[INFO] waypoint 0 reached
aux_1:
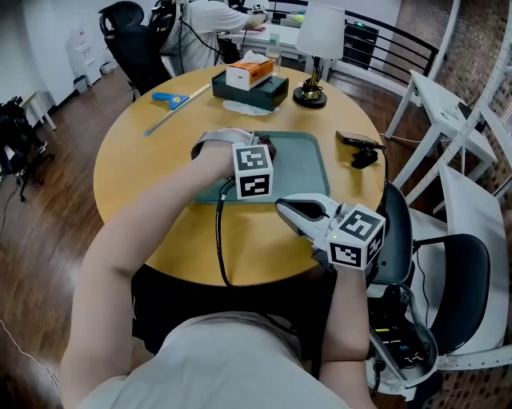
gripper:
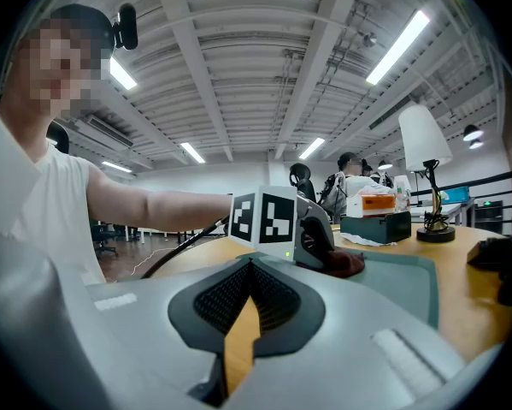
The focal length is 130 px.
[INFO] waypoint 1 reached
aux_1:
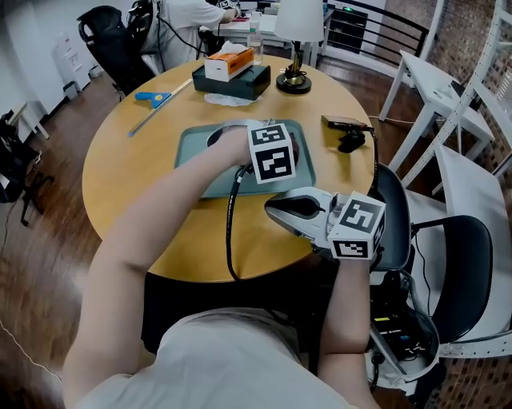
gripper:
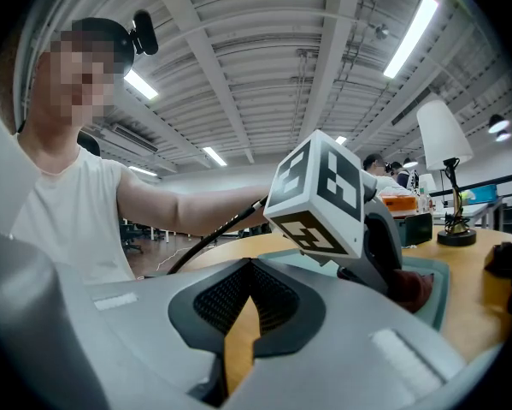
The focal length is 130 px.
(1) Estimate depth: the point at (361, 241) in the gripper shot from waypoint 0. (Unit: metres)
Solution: 0.33 m
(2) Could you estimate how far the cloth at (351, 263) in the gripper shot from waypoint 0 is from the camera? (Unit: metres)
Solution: 0.18 m
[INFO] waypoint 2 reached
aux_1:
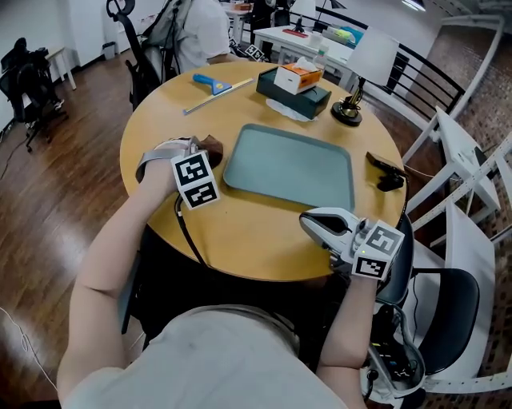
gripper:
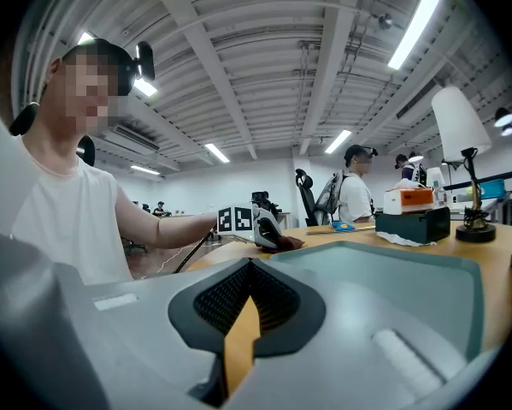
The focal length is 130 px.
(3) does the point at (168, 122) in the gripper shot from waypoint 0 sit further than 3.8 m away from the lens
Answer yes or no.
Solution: No
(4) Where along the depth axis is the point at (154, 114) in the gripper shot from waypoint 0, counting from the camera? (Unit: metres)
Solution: 2.02 m
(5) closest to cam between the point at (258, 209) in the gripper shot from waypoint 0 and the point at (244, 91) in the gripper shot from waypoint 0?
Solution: The point at (258, 209) in the gripper shot from waypoint 0
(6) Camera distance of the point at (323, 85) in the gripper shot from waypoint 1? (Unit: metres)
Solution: 1.40 m
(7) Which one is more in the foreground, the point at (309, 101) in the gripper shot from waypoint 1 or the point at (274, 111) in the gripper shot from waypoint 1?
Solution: The point at (309, 101) in the gripper shot from waypoint 1
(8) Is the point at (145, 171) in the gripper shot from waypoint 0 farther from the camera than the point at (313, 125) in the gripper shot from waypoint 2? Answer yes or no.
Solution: Yes
